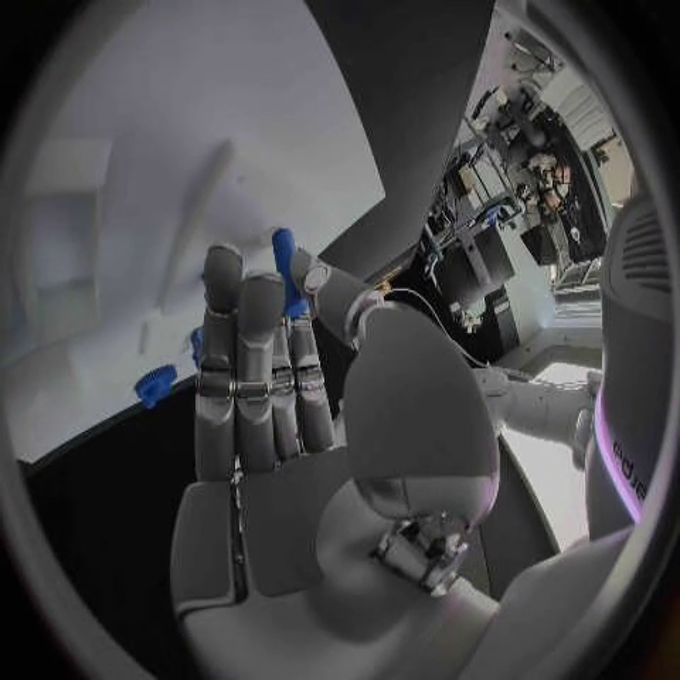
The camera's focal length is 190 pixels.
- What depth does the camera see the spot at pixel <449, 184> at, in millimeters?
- The depth is 908 millimeters.
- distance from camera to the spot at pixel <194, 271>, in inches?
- 3.9 inches, roughly.
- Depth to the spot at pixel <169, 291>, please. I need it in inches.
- Looks like 3.7 inches.
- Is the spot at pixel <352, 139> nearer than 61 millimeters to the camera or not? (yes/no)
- no
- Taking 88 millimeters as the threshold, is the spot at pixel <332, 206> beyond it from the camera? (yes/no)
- yes
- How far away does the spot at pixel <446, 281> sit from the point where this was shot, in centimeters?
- 105.7 centimeters, roughly.
